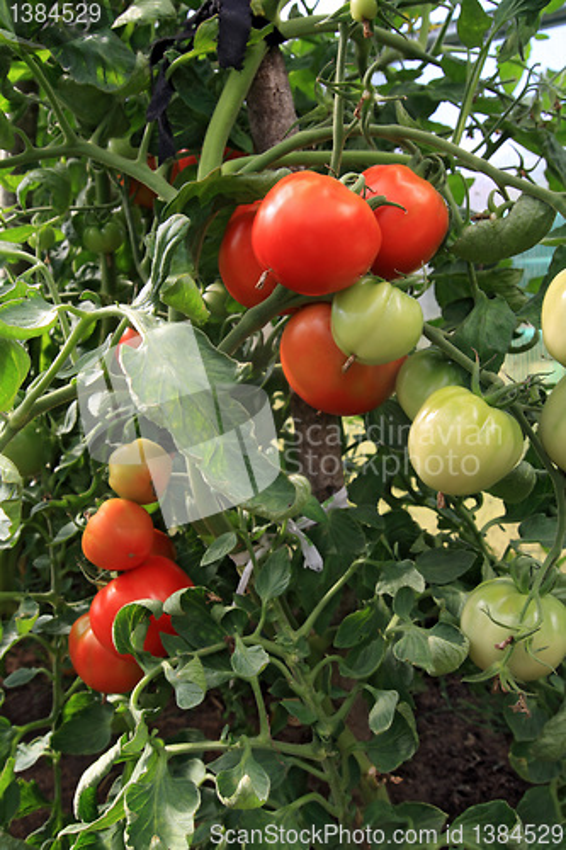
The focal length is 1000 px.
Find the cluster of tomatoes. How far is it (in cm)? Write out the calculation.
Position in the image: (340, 269)
Edges: (335, 179), (340, 413)
Apparent size = √((340 - 335)² + (413 - 179)²) = 234 px
Real size ≈ 14.1 cm
Distance from the camera = focal length · real size / apparent size = 1000 · 14.1 / 234 = 60.3 cm
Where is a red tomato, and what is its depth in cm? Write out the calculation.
Position in the image: (315, 233)
Edges: (262, 203), (369, 266)
Apparent size = √((369 - 262)² + (266 - 203)²) = 124 px
Real size ≈ 7.1 cm
Distance from the camera = focal length · real size / apparent size = 1000 · 7.1 / 124 = 57.3 cm
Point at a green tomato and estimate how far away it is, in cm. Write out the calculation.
Position in the image: (463, 442)
Edges: (410, 430), (520, 454)
Apparent size = √((520 - 410)² + (454 - 430)²) = 113 px
Real size ≈ 6.6 cm
Distance from the camera = focal length · real size / apparent size = 1000 · 6.6 / 113 = 58.4 cm
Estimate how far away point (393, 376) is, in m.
0.669
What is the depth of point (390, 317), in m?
0.580
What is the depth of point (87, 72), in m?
0.730
